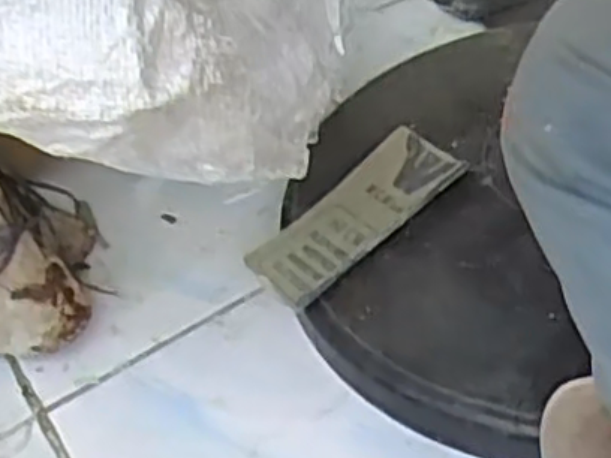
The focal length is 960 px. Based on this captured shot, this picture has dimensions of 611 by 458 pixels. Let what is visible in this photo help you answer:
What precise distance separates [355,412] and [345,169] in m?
0.173

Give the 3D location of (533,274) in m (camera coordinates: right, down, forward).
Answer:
(0.125, 0.025, 0.521)

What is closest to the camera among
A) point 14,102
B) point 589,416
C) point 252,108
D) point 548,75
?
point 14,102

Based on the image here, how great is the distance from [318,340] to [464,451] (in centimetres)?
10.7

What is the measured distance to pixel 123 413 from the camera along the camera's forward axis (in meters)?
0.566

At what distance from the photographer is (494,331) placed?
20.17 inches

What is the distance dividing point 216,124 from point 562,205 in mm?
140

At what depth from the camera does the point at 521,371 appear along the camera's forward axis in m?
0.492

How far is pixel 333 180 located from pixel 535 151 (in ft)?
0.822

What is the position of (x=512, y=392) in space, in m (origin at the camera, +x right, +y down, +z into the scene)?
(0.106, 0.084, 0.488)

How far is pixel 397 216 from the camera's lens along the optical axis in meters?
0.574

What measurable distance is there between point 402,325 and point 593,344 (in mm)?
148

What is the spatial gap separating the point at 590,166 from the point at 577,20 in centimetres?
7.0

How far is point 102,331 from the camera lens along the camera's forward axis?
617 millimetres

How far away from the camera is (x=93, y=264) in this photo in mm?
660

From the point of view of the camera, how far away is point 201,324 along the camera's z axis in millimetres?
608

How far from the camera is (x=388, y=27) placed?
818 mm

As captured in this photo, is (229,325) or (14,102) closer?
(14,102)

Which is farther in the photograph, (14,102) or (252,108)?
(252,108)

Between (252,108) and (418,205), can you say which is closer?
(252,108)

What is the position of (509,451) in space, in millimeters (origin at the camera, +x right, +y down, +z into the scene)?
(104, 113, 485)

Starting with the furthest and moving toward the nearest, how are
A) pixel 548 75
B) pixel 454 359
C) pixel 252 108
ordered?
pixel 454 359
pixel 548 75
pixel 252 108

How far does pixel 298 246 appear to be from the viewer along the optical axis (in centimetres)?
59.3
